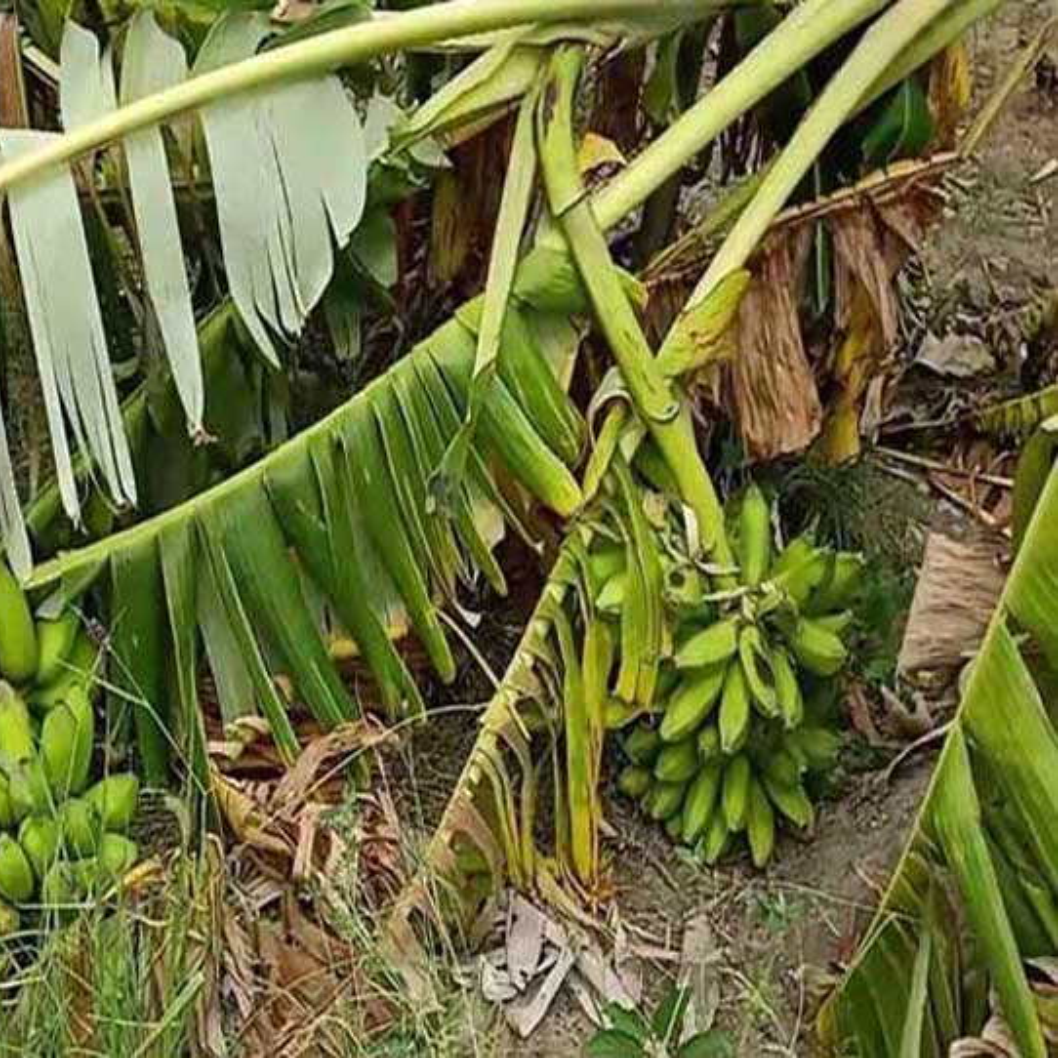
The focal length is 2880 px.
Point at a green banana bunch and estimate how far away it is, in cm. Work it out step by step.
Location: (744, 693)
Opposite edges: (697, 854), (760, 490)
Size in the image = √((760 - 697)² + (854 - 490)²) = 369 px
Actual size ≈ 50.0 cm
Depth = focal length × actual size / size in the image = 2880 × 50.0 / 369 = 390.2 cm
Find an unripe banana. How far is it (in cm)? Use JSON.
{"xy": [8, 621], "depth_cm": 387.7}
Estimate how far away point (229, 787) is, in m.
3.914
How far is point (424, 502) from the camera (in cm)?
380.2
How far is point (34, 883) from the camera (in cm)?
374.3
